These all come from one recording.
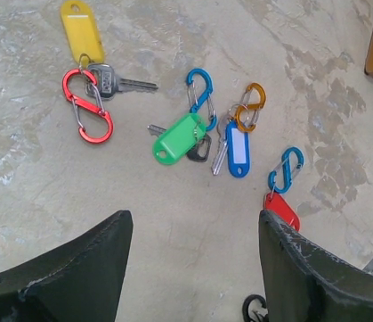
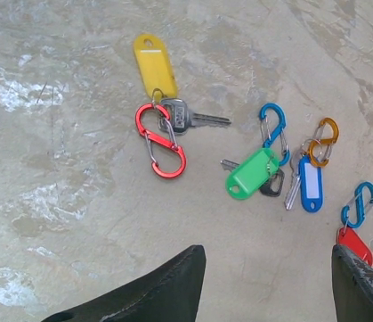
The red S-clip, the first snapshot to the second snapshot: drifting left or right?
right

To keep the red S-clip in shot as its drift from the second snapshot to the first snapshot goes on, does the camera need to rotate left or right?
left

